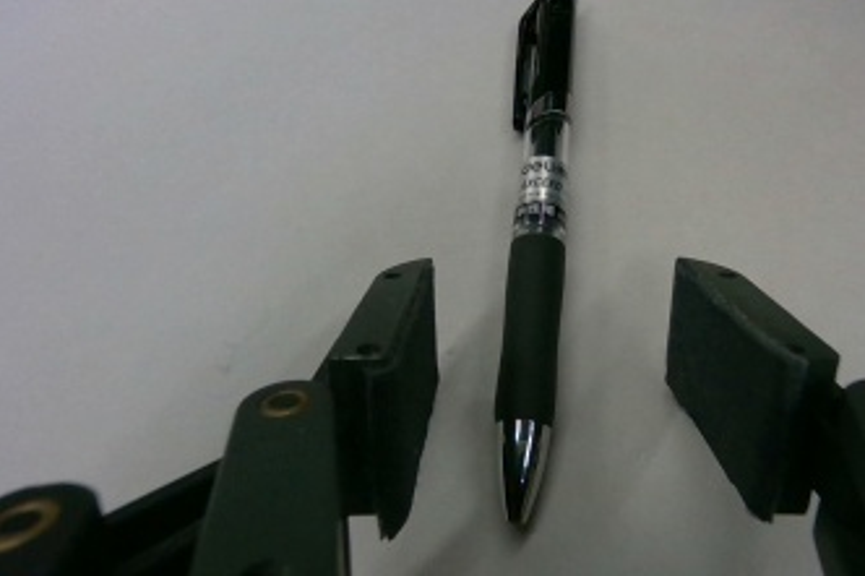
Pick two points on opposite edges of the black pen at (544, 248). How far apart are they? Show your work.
Physical size ≈ 1.1 cm
Opposite edges: (512, 247), (564, 250)
Size in pixels = sqrt((564 - 512)^2 + (250 - 247)^2) = 52 px
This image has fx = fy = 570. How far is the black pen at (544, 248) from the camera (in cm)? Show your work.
Depth = focal length * physical size / size in pixels = 570 * 1.1 / 52 = 12.1 cm
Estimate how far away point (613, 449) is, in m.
0.107
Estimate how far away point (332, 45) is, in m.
0.169
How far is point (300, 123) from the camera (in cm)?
15.3
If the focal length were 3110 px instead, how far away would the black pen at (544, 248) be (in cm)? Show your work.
Depth = focal length * physical size / size in pixels = 3110 * 1.1 / 52 = 65.8 cm
